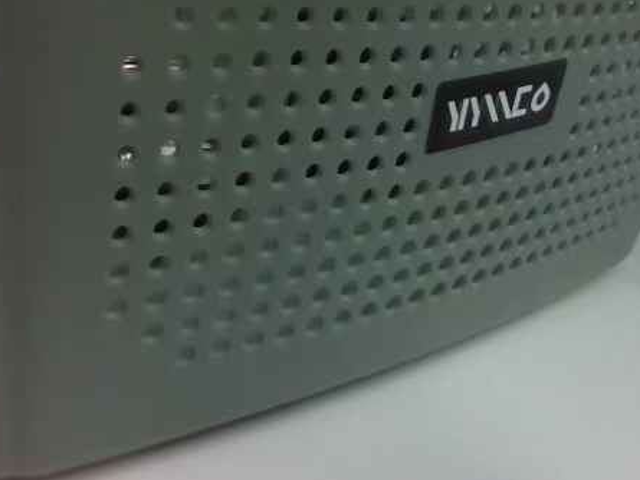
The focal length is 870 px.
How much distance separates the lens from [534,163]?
289mm

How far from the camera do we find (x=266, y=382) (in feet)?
0.857

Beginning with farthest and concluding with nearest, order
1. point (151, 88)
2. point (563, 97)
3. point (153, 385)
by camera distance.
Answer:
point (563, 97) > point (153, 385) > point (151, 88)

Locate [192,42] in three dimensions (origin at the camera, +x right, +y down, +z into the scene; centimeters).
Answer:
(-2.7, -4.2, 18.9)

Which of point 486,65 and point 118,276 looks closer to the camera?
point 118,276

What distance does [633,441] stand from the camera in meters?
0.302

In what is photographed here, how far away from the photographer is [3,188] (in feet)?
0.601

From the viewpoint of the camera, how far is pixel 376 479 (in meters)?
0.265

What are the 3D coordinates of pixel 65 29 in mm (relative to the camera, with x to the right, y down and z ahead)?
(-48, -40, 171)

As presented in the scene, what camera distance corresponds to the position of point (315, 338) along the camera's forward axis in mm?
263

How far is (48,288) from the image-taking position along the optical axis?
20.0 centimetres

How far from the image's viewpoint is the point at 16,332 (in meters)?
0.203

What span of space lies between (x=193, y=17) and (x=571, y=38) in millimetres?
133

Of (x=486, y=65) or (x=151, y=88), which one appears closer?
(x=151, y=88)

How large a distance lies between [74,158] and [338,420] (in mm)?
136

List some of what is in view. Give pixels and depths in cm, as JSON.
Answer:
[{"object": "perforated wall", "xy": [315, 234], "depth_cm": 24.0}]

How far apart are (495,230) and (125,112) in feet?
0.483

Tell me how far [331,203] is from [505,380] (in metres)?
0.122
